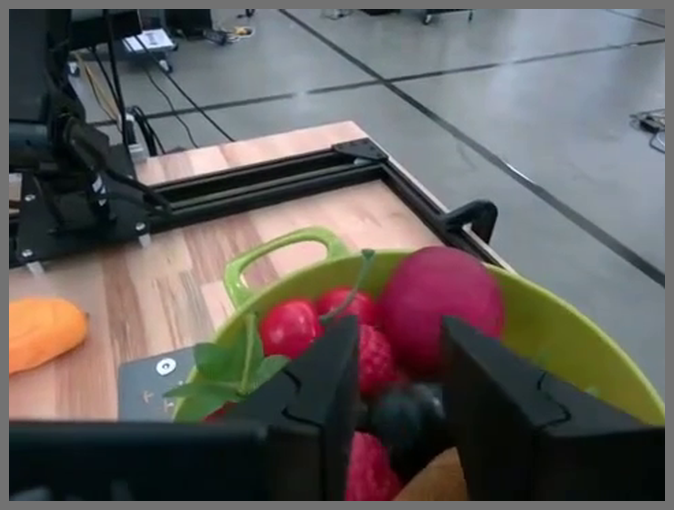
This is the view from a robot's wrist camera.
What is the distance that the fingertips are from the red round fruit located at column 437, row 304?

About 4.5 centimetres.

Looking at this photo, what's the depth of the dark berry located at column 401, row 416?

About 13.2 centimetres.

